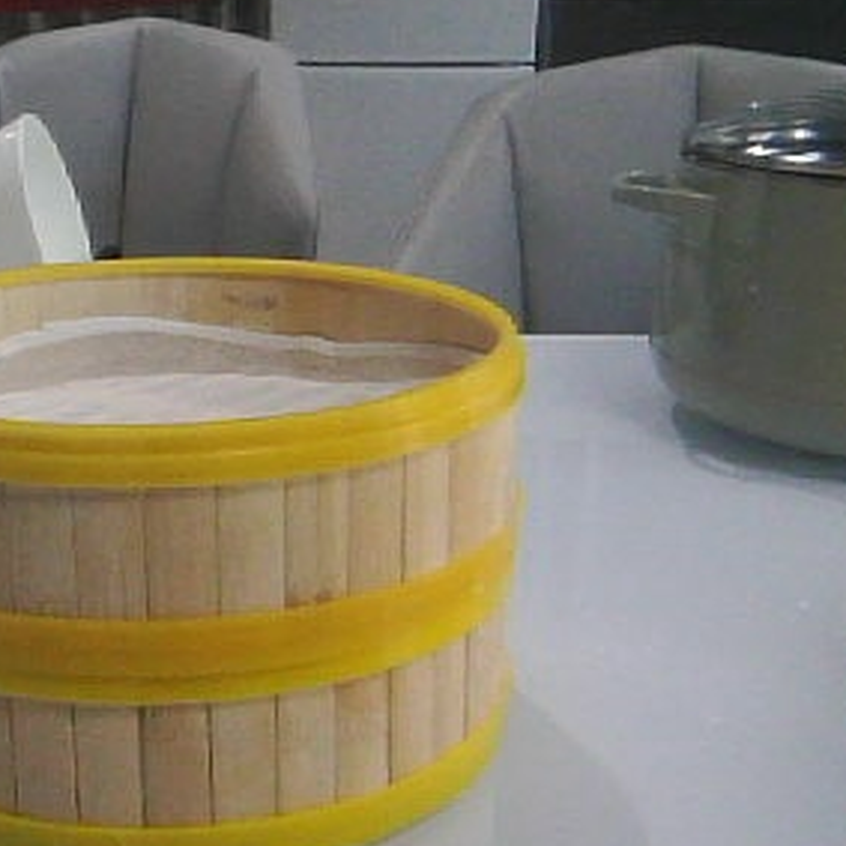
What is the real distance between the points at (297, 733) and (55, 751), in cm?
6.4
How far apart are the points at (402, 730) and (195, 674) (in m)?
0.07
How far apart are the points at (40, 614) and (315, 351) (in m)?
0.21
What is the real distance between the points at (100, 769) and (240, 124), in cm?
124.4
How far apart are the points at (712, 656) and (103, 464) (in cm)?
27.2
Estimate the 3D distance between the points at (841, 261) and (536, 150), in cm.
47.9
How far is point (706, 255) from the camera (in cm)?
70.4
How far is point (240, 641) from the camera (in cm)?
37.7
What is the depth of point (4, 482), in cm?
36.3
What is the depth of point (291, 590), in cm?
37.7
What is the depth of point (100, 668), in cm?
37.7
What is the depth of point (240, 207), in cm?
148.4
